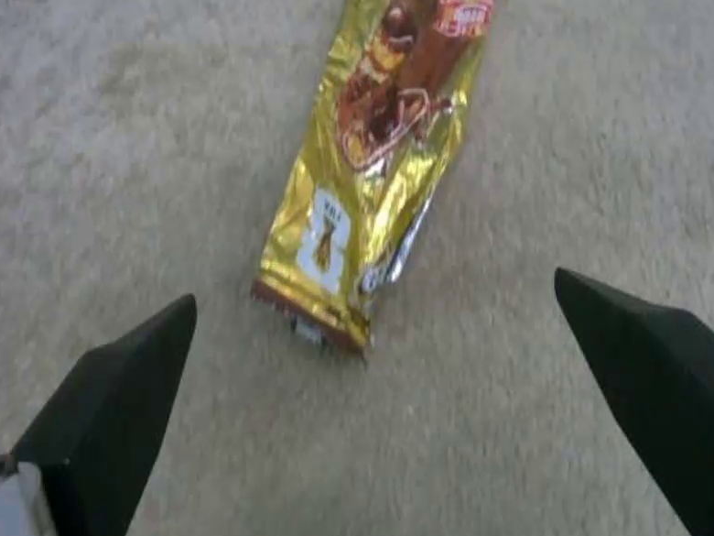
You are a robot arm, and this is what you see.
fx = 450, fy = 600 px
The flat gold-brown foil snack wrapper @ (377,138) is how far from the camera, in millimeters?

about 196 mm

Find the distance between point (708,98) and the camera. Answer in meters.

about 0.247 m

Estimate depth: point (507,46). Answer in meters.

about 0.236 m

